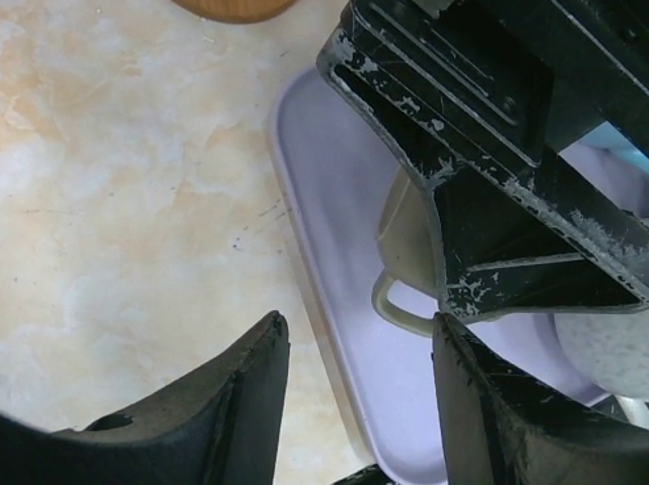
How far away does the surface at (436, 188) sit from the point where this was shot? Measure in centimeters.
13.3cm
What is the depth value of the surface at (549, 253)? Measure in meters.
0.139m
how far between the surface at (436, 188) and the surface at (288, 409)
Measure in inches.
6.1in
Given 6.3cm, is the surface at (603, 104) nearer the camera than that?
No
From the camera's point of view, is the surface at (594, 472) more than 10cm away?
No
